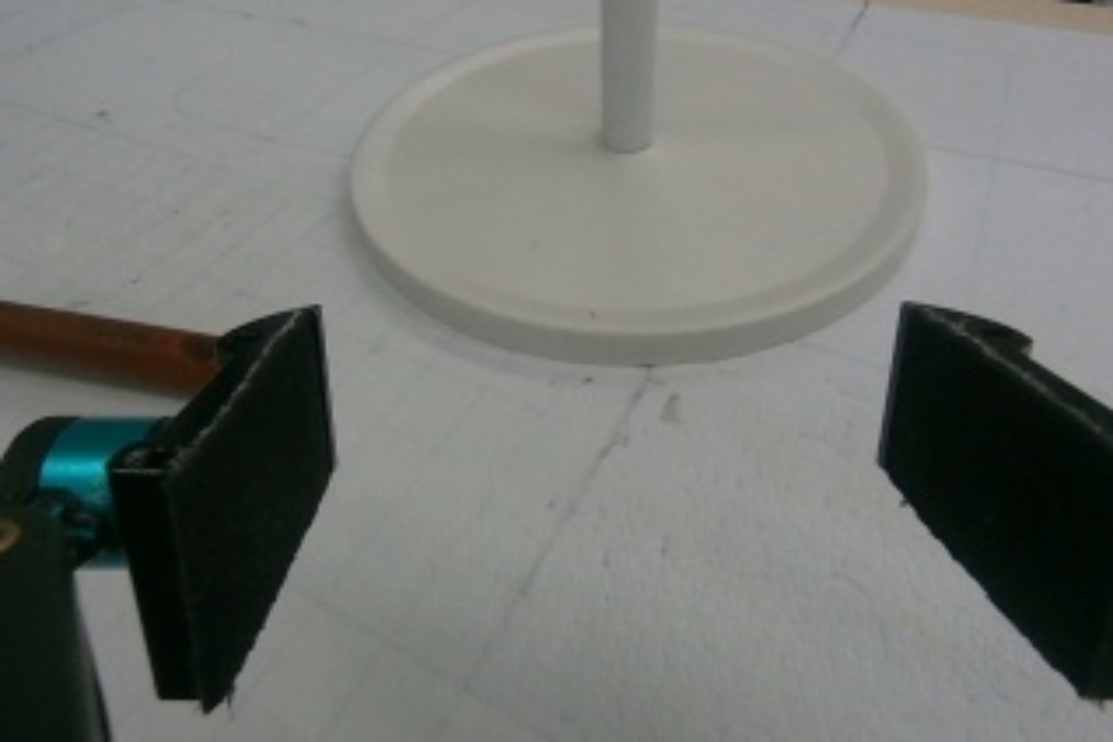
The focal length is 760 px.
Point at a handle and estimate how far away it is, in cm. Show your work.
Position in the image: (57, 337)
Edge pixels: (52, 368), (62, 309)
Size in the image = sqrt((62 - 52)^2 + (368 - 309)^2) = 60 px
Physical size: about 1.7 cm
Depth = focal length * physical size / size in the image = 760 * 1.7 / 60 = 21.5 cm
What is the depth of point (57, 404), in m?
0.221
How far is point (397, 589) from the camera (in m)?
0.172
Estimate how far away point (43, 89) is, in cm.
38.1
